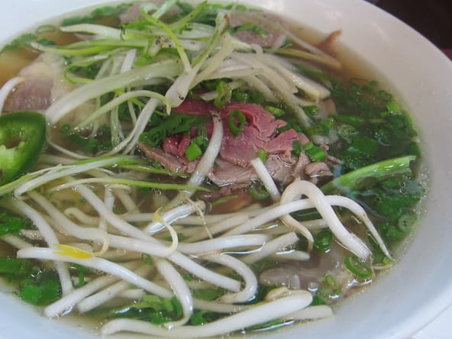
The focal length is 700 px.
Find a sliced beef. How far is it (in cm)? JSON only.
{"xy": [241, 149], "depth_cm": 24.1}
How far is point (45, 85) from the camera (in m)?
0.27
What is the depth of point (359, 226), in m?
0.23
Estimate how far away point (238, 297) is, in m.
0.21
